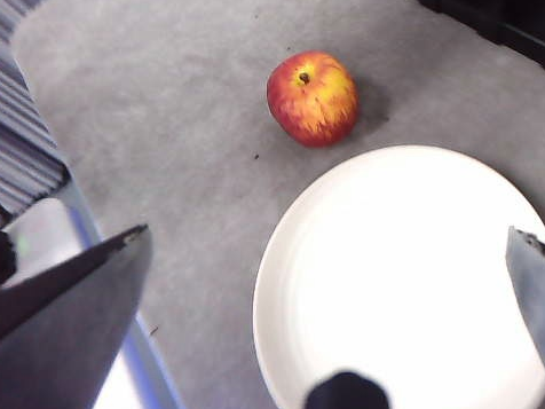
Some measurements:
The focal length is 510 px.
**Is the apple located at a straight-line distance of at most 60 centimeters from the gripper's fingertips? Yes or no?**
yes

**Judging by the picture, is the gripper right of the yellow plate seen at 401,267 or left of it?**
left

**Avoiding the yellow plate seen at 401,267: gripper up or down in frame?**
up

